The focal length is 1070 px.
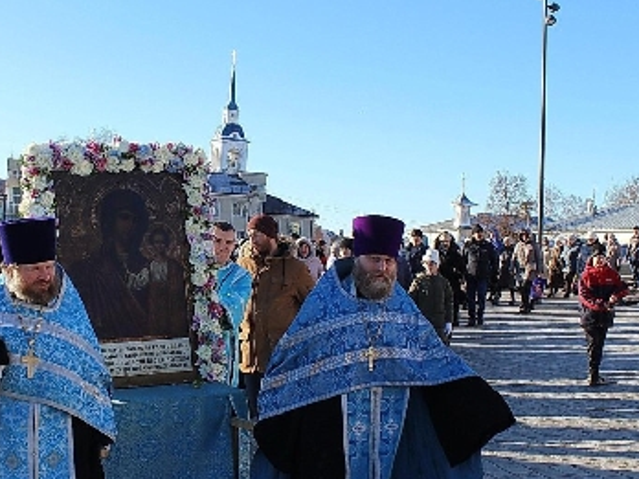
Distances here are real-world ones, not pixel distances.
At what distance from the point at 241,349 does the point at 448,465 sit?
2.93 m

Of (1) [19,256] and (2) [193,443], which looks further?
(2) [193,443]

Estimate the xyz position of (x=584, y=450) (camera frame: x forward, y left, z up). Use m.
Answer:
(9.73, -2.36, -1.89)

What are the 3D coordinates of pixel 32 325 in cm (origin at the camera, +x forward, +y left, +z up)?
(460, 126, -38)

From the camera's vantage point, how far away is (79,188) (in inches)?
230

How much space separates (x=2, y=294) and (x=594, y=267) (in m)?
10.5

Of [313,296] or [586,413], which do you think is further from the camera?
[586,413]

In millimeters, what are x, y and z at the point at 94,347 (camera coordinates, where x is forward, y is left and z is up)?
(4773, 1021, -492)

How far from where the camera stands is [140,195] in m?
6.03

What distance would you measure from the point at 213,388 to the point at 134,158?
1362mm

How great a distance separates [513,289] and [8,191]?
22.6 meters

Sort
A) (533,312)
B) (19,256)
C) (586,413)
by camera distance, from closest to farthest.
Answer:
(19,256) < (586,413) < (533,312)

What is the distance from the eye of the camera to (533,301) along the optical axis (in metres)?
25.9

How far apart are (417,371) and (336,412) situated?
44 centimetres

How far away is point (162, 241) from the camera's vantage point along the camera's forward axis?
6085mm

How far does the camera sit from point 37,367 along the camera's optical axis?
454cm

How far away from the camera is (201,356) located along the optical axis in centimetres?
609

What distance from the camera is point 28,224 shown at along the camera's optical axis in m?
4.50

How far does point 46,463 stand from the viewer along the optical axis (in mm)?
4536

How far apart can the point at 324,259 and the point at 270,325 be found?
36.9ft

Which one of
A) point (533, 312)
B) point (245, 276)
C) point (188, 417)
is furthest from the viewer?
point (533, 312)

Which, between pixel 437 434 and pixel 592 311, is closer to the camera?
pixel 437 434

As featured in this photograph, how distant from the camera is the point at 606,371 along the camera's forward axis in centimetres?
1572
